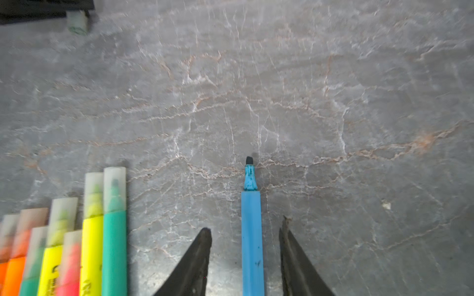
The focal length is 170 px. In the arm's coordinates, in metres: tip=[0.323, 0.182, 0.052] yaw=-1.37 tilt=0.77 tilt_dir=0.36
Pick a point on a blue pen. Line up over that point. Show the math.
Blue pen: pixel (252, 248)
Where the gripper would land: (246, 228)
Offset right in the picture ≈ 0.004 m
Offset up in the picture ≈ -0.011 m
Picture right, in the arm's axes = (cos(yaw), sin(yaw)) = (cos(-1.37), sin(-1.37)) = (0.199, -0.980)
Picture up, in the arm's axes = (-sin(yaw), cos(yaw)) = (0.980, 0.199)
Move = offset right · picture right + offset up · picture up = 0.004 · (0.199, -0.980) + (-0.011) · (0.980, 0.199) = (-0.010, -0.006) m
Goal = tip + move = (0.323, 0.182) + (-0.010, -0.006) = (0.313, 0.176) m
Length of the move = √((-0.010)² + (-0.006)²) = 0.012 m
Lined up to begin with (within 0.02 m)? 0.012 < 0.02, so yes
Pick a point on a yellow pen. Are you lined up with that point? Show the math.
Yellow pen: pixel (92, 224)
Where the gripper would land: (246, 228)
Offset right in the picture ≈ -0.125 m
Offset up in the picture ≈ 0.001 m
Picture right, in the arm's axes = (cos(yaw), sin(yaw)) = (cos(-1.37), sin(-1.37)) = (0.199, -0.980)
Picture up, in the arm's axes = (-sin(yaw), cos(yaw)) = (0.980, 0.199)
Move = offset right · picture right + offset up · picture up = -0.125 · (0.199, -0.980) + 0.001 · (0.980, 0.199) = (-0.024, 0.123) m
Goal = tip + move = (0.323, 0.182) + (-0.024, 0.123) = (0.299, 0.305) m
Length of the move = √((-0.024)² + 0.123²) = 0.125 m
Lined up (within 0.02 m)? 0.125 ≥ 0.02, so no
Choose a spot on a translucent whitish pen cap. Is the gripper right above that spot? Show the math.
Translucent whitish pen cap: pixel (114, 173)
Where the gripper would land: (246, 228)
Offset right in the picture ≈ -0.115 m
Offset up in the picture ≈ 0.040 m
Picture right, in the arm's axes = (cos(yaw), sin(yaw)) = (cos(-1.37), sin(-1.37)) = (0.199, -0.980)
Picture up, in the arm's axes = (-sin(yaw), cos(yaw)) = (0.980, 0.199)
Move = offset right · picture right + offset up · picture up = -0.115 · (0.199, -0.980) + 0.040 · (0.980, 0.199) = (0.016, 0.121) m
Goal = tip + move = (0.323, 0.182) + (0.016, 0.121) = (0.339, 0.303) m
Length of the move = √(0.016² + 0.121²) = 0.122 m
Lined up (within 0.02 m)? 0.122 ≥ 0.02, so no
